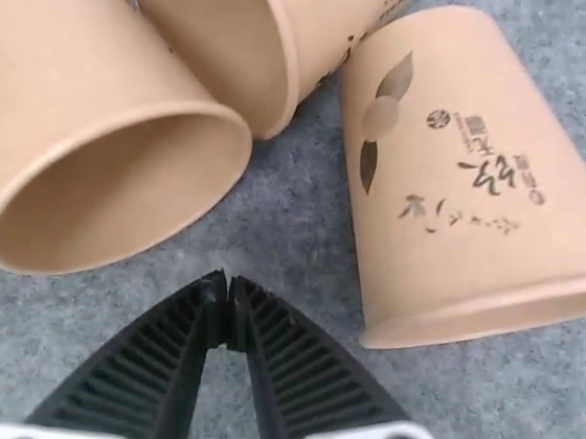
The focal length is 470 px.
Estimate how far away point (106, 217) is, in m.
0.16
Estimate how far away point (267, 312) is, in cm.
11.5
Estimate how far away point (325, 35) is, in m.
0.12
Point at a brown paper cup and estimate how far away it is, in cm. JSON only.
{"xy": [468, 171], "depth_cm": 11.0}
